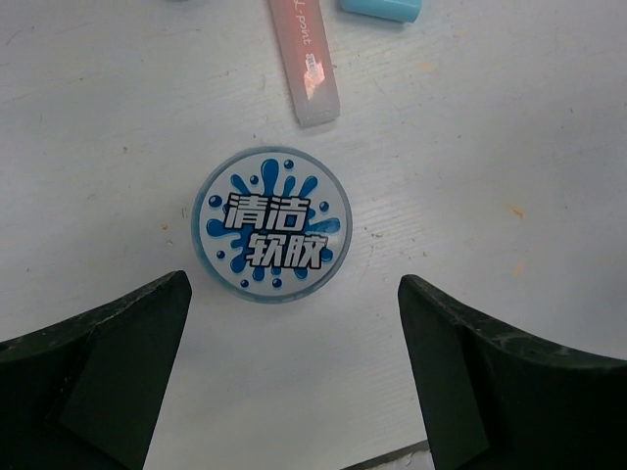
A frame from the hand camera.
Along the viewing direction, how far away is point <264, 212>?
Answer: about 5.9 in
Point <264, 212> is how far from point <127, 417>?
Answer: about 3.2 in
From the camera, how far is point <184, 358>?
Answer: about 9.3 in
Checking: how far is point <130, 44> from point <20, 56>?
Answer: about 2.1 in
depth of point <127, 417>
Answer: about 4.0 in
